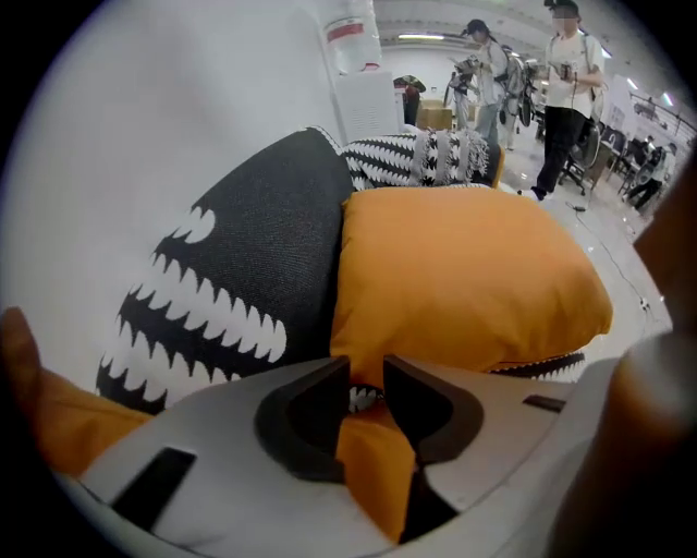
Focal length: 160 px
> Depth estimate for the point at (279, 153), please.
9.3 in.
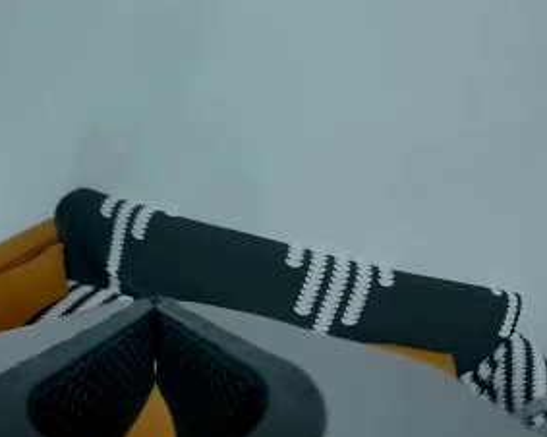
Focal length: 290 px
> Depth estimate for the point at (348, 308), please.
33.2 in.
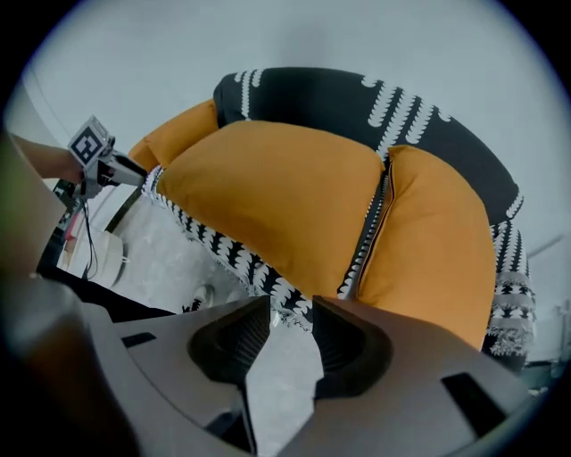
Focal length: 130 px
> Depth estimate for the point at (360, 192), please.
8.1 in.
